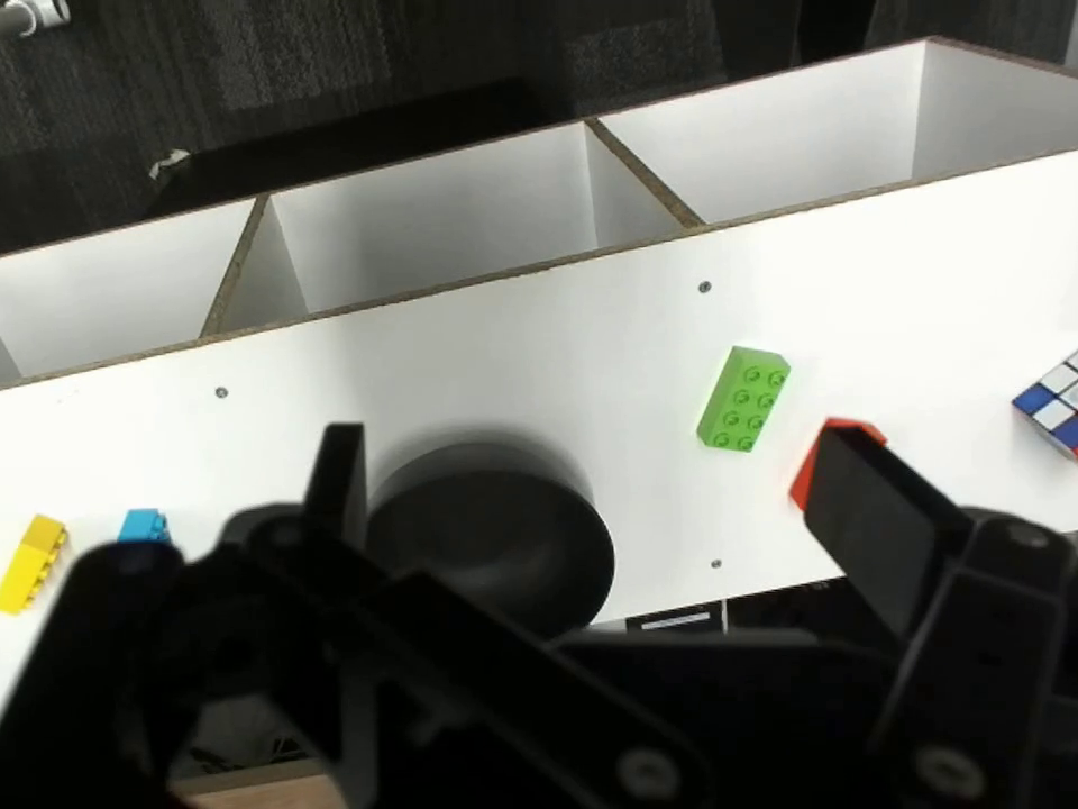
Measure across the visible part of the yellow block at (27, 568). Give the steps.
Actual span ≈ 7.0 cm
Opposite edges: (6, 612), (53, 520)
Span in pixels = √((53 − 6)² + (612 − 520)²) = 103 px
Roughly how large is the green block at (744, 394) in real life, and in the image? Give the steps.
Actual span ≈ 6.8 cm
Opposite edges: (720, 447), (764, 351)
Span in pixels = √((764 − 720)² + (447 − 351)²) = 106 px
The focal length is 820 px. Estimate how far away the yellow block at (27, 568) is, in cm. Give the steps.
Depth = focal length × actual span ÷ span in pixels = 820 × 7.0 ÷ 103 = 55.7 cm
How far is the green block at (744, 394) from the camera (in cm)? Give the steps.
Depth = focal length × actual span ÷ span in pixels = 820 × 6.8 ÷ 106 = 52.6 cm
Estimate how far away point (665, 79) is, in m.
1.216
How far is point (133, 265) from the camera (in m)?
0.755
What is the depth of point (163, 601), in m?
0.099
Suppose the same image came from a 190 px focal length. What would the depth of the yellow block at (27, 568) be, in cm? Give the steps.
Depth = focal length × actual span ÷ span in pixels = 190 × 7.0 ÷ 103 = 12.9 cm
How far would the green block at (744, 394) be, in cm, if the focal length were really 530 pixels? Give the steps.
Depth = focal length × actual span ÷ span in pixels = 530 × 6.8 ÷ 106 = 34.0 cm
